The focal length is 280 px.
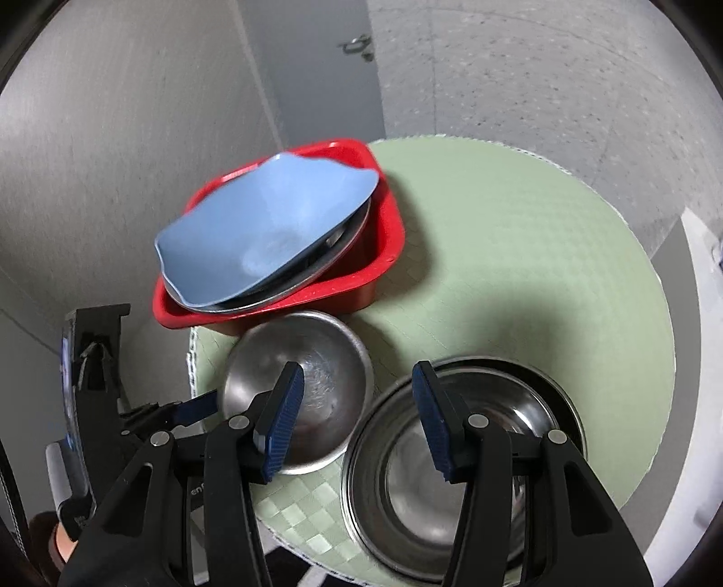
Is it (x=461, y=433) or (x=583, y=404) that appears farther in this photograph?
(x=583, y=404)

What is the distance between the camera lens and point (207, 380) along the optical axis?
25.9cm

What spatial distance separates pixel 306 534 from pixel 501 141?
1.125m

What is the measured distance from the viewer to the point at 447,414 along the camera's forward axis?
0.267 feet

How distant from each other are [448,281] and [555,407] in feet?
0.552

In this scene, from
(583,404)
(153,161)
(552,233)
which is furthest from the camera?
(153,161)

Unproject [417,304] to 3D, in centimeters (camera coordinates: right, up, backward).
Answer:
(6.0, -0.5, -27.6)

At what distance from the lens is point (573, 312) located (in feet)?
0.778

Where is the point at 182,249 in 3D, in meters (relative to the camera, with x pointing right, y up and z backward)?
(-0.181, 0.050, -0.248)

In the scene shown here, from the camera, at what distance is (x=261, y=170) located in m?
0.300

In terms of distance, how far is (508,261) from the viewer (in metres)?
0.283

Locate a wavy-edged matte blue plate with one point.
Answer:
[262,235]

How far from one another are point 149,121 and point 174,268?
1453mm

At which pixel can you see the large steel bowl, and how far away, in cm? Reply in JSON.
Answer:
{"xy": [423, 489], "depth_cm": 16.4}

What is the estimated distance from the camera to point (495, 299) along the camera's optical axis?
26.3 centimetres

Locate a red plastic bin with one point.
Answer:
(380, 253)

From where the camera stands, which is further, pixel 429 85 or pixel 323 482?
pixel 429 85

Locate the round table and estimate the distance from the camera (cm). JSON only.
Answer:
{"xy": [520, 253], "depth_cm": 28.7}

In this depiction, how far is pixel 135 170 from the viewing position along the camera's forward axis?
104.7cm

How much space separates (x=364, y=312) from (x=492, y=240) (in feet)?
0.573

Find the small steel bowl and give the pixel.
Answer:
(329, 381)

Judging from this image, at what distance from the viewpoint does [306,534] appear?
0.167 m
